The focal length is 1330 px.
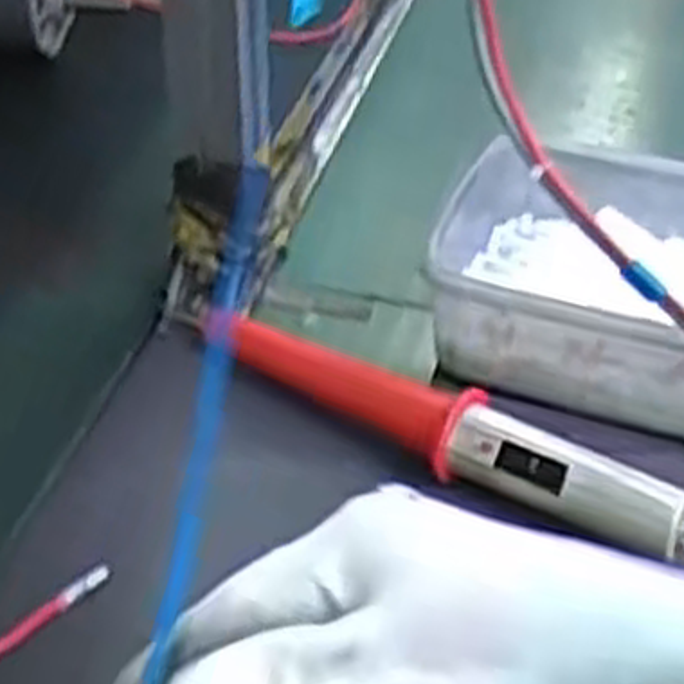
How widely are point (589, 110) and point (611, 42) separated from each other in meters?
0.374

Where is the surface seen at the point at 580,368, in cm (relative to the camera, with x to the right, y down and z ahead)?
(11.1, 1.2, 62.6)

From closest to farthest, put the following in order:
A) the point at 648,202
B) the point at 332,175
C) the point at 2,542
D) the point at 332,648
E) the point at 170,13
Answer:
the point at 332,648 < the point at 2,542 < the point at 170,13 < the point at 648,202 < the point at 332,175

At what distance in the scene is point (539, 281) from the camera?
71.4 centimetres

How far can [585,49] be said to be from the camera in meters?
1.260

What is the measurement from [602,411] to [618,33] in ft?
2.258

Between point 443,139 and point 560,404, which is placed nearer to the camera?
point 560,404

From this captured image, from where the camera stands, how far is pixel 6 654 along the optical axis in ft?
1.745

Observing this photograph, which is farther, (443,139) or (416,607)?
(443,139)

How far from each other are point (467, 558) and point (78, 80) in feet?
2.262

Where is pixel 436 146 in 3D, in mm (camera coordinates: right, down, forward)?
(63, -131, 884)

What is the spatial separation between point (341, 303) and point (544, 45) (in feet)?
2.090

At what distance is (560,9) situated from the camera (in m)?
1.241

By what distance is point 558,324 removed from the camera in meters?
0.613

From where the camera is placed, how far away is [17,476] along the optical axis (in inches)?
24.22

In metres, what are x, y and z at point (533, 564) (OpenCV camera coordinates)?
(0.052, 0.059, 0.367)

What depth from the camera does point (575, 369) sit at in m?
0.629

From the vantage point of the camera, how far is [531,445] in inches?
22.83

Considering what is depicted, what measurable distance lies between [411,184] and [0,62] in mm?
325

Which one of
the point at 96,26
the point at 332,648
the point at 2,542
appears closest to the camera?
the point at 332,648

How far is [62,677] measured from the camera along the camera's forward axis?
1.736 feet

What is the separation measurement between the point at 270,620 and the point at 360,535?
0.112ft

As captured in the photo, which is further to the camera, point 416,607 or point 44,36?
point 44,36
